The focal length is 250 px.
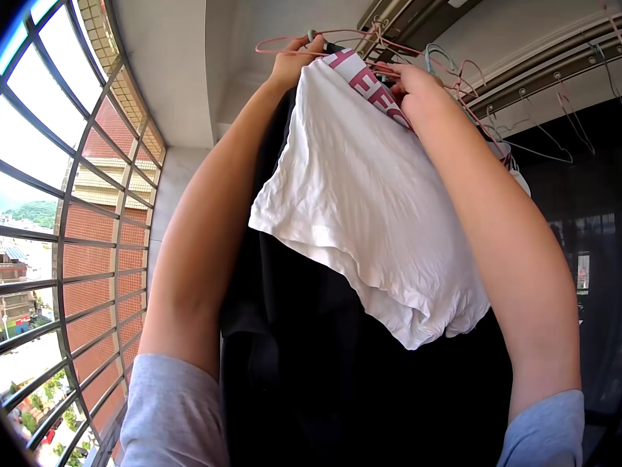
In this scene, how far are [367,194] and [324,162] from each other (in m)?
0.051

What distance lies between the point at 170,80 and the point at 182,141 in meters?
0.548

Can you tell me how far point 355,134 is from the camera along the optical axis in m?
0.233

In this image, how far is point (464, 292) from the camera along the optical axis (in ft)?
0.748

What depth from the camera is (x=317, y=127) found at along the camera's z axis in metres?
0.205

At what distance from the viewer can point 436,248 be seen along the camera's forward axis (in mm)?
223

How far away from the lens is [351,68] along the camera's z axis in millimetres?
231

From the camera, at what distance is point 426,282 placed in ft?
0.673

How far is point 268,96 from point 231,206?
0.444 feet

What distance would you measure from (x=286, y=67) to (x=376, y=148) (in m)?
0.163

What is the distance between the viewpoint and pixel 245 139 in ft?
0.719

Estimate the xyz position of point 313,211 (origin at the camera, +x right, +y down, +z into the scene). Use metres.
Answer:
(0.002, -0.016, 0.177)

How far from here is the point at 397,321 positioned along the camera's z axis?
7.84 inches

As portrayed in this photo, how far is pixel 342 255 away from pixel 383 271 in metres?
0.047

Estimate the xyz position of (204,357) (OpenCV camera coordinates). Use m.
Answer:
(-0.080, 0.089, 0.151)

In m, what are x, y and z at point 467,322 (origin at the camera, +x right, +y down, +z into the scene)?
(0.173, 0.102, 0.222)

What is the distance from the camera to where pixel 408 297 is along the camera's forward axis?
195 millimetres
